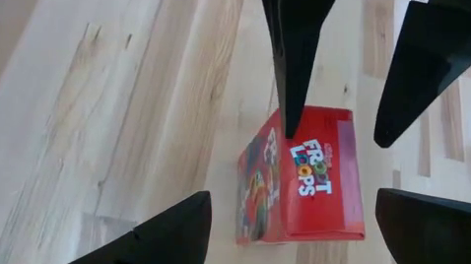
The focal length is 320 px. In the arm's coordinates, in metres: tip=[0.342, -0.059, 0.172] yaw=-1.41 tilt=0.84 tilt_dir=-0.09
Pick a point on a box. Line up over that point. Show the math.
Box: at (299, 202)
Spot straight below the gripper: (223, 262)
Gap right in the image ~ 0.018 m
Gap up in the image ~ 0.014 m
Image right, in the arm's axes = (cos(yaw), sin(yaw)) = (cos(-1.41), sin(-1.41)) = (0.160, -0.987)
Image up, in the arm's axes = (-sin(yaw), cos(yaw)) = (0.987, 0.160)
Move = gap right * image right + gap up * image up = 0.018 * (0.160, -0.987) + 0.014 * (0.987, 0.160) = (0.017, -0.016) m
Target = tip + move = (0.342, -0.059) + (0.017, -0.016) = (0.359, -0.075) m
Distance to move = sqrt(0.017**2 + (-0.016)**2) = 0.023 m
Lined up to begin with (within 0.02 m)? 0.023 >= 0.02, so no
